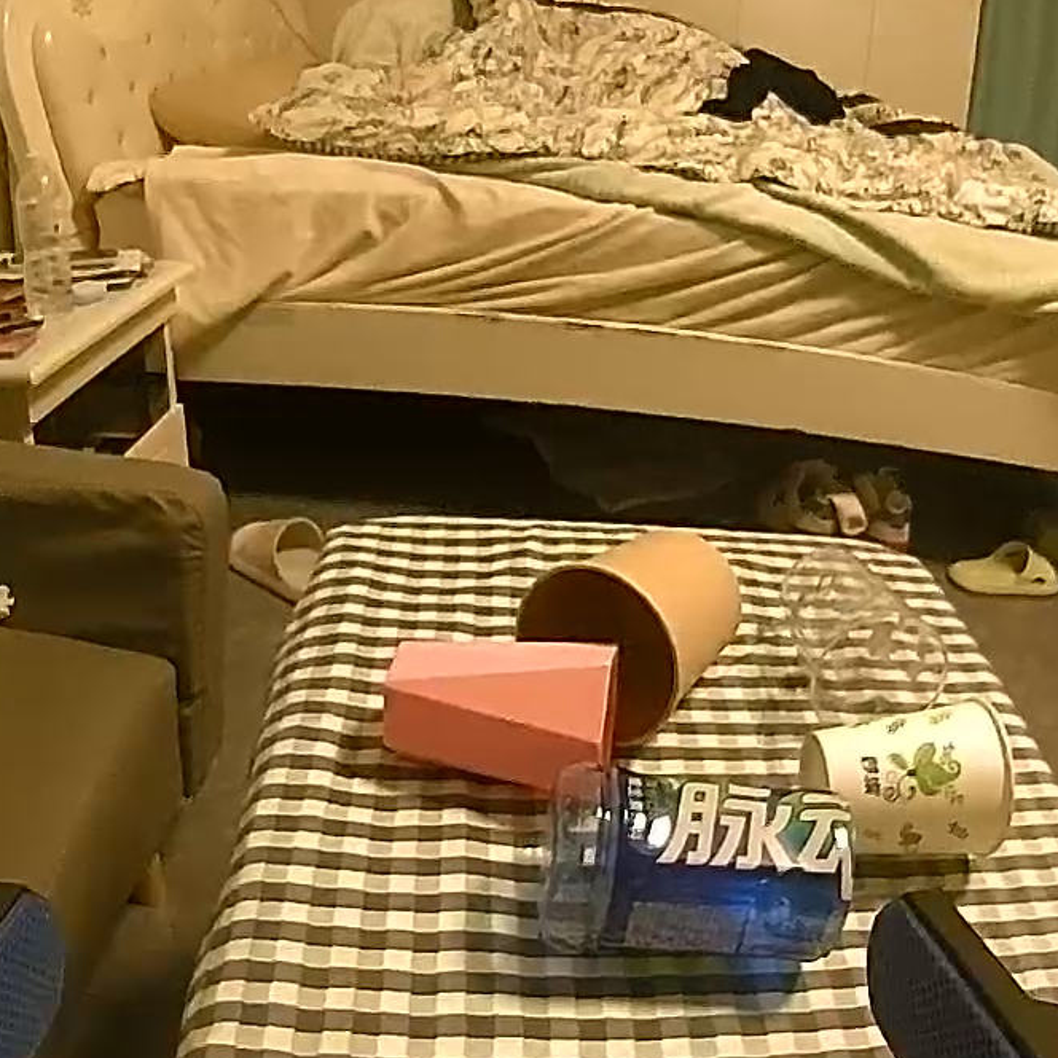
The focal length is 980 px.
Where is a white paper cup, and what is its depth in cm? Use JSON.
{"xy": [928, 779], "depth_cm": 36.7}
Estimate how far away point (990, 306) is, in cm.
130.5
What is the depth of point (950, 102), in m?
2.434
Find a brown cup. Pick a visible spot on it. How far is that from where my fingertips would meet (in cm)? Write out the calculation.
Where the fingertips would meet: pixel (461, 871), depth ≈ 13.1 cm
Brown cup: pixel (662, 599), depth ≈ 42.2 cm
Ahead = object depth - fingertip depth = 42.2 - 13.1 = 29.1 cm
Right of the fingertips ≈ 8.7 cm
Down from the fingertips ≈ -4.2 cm
Straight-line distance = √(ahead² + right² + down²) = √(29.1² + 8.7² + (-4.2)²) = 30.7 cm
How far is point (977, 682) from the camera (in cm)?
50.9
